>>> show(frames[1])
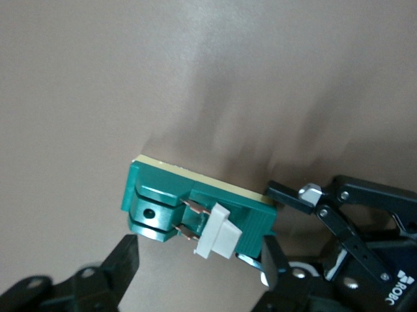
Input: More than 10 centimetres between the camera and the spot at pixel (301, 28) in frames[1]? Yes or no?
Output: yes
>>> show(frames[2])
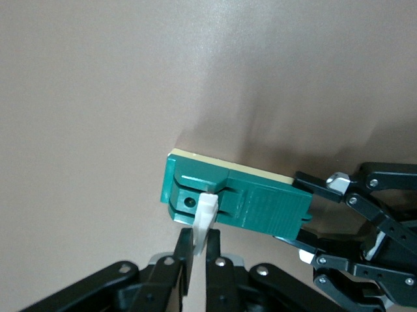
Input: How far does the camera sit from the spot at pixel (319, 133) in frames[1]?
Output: ~19.4 centimetres
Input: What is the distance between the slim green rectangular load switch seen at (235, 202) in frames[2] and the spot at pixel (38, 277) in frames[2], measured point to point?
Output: ~26.9 centimetres
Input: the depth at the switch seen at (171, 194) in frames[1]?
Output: ~17.1 centimetres
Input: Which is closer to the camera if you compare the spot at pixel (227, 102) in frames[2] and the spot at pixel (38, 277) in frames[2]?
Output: the spot at pixel (227, 102) in frames[2]
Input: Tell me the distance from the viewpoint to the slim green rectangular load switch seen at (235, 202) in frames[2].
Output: ~19.6 centimetres
